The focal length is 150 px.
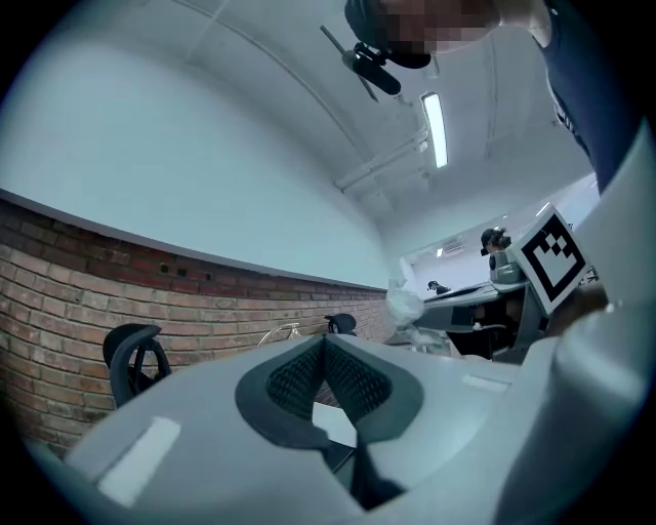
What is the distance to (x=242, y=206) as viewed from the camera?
715 mm

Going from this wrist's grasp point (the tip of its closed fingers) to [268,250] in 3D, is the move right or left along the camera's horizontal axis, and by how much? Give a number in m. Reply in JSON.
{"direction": "left", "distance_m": 0.299}

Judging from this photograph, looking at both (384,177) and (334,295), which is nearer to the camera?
(334,295)

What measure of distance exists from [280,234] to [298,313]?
1.696 feet

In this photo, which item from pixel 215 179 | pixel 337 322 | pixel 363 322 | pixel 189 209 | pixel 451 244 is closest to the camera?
pixel 189 209

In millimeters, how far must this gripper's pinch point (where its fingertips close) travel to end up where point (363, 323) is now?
1745

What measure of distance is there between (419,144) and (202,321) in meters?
2.488

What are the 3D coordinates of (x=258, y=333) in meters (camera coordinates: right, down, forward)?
(-0.333, 0.378, 0.709)

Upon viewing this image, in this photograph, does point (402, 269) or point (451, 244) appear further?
point (451, 244)

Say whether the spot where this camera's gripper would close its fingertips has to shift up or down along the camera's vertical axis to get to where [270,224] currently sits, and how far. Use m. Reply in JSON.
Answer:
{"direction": "up", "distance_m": 0.256}

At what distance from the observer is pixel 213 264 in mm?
639

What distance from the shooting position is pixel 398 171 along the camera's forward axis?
224.3cm

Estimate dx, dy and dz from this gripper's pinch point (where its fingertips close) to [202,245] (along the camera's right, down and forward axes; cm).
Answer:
(-47.6, -10.8, 39.4)

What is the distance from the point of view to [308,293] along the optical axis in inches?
43.48

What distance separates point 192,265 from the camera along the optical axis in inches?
21.80

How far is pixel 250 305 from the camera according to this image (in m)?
0.730

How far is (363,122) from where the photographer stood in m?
1.584

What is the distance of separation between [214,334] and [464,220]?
12.533 feet

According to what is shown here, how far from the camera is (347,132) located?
5.189 ft

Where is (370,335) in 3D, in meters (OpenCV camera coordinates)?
(0.559, 0.925, 1.720)

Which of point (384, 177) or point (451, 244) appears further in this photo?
point (451, 244)

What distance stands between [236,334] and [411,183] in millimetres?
3476

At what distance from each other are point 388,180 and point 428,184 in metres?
1.136

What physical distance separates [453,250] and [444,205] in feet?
9.097

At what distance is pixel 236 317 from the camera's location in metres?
0.649

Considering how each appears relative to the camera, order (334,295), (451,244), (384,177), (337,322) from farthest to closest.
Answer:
(451,244) > (384,177) > (334,295) > (337,322)

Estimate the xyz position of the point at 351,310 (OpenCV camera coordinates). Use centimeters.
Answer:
(27.6, 52.3, 154.0)
